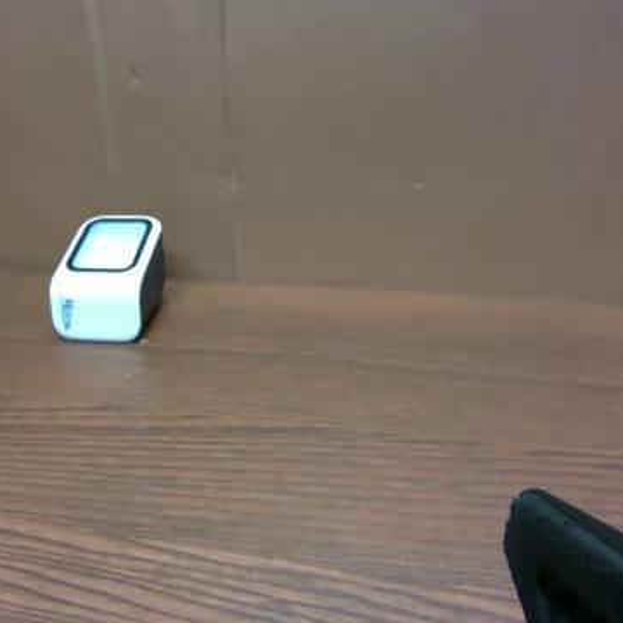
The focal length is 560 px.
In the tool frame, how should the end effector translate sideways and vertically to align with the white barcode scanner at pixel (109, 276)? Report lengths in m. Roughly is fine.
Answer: left 0.12, down 0.11
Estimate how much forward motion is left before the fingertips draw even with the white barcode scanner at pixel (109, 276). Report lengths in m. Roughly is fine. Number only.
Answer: 0.41
